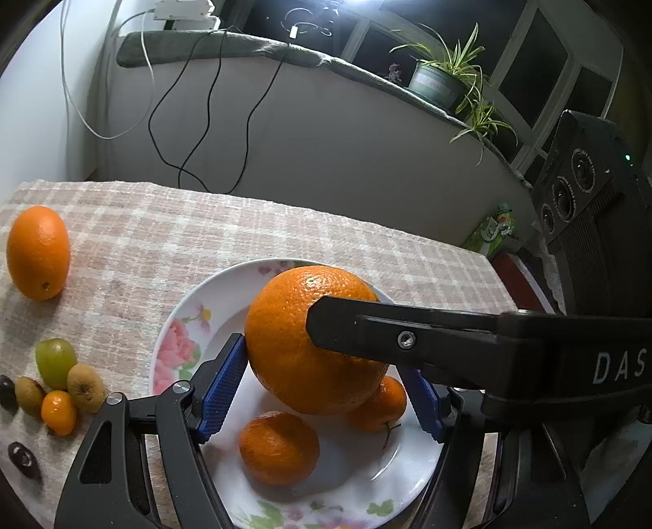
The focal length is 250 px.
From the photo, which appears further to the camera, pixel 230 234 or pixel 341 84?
pixel 341 84

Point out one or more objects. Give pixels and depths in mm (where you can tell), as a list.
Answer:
- green grape (55, 362)
- potted plant (440, 77): 425 mm
- flowered white plate (175, 326): 114 mm
- large orange (285, 346): 94 mm

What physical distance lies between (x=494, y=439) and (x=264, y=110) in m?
0.598

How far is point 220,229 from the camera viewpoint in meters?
0.218

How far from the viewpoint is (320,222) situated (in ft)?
0.922

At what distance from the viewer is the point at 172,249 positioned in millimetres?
182

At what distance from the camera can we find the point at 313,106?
41.8 cm

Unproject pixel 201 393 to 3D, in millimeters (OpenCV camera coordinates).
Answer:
(-40, 41, 69)

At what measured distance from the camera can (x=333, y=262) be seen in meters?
0.243

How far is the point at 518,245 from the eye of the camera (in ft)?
2.414

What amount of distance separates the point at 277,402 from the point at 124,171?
580 millimetres

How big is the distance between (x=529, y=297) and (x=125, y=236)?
0.972 meters

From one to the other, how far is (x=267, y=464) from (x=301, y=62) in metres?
0.535

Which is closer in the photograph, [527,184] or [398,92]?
[398,92]

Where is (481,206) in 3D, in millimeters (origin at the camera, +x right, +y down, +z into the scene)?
(546, -219, 707)

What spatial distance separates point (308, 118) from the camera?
0.438 metres

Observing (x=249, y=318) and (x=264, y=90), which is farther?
(x=264, y=90)

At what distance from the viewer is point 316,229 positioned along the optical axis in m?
0.269
